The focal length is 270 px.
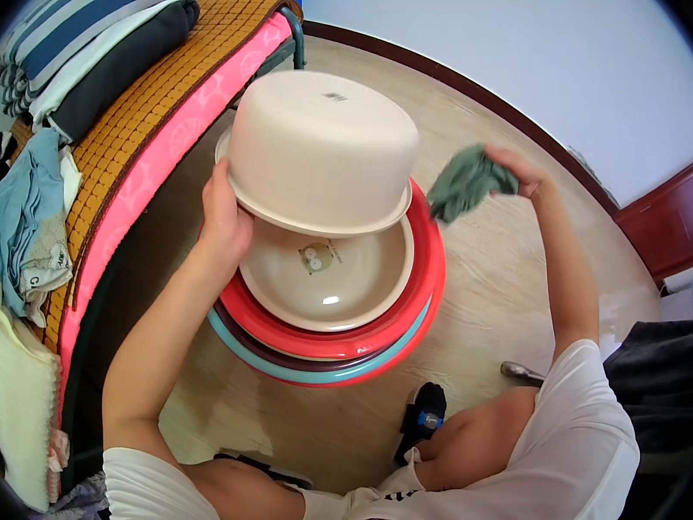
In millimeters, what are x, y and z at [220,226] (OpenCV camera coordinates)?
(-143, -39, 277)

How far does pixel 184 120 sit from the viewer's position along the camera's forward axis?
291 millimetres

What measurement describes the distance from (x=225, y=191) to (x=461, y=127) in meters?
1.098

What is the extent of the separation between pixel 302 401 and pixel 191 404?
34.0 centimetres

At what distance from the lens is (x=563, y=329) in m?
0.290

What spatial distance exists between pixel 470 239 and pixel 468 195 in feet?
1.536

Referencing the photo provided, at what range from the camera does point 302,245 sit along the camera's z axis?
597 millimetres

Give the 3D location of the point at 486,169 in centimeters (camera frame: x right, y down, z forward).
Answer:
(23.6, -15.2, 38.4)

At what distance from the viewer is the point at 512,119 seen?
3.394ft

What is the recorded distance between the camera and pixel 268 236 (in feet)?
1.930

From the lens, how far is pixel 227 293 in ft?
1.344

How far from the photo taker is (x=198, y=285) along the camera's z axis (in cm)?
25.9

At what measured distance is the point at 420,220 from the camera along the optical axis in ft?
1.638

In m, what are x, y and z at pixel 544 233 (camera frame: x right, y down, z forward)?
(0.337, -0.044, 0.357)

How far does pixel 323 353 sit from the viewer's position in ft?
1.262
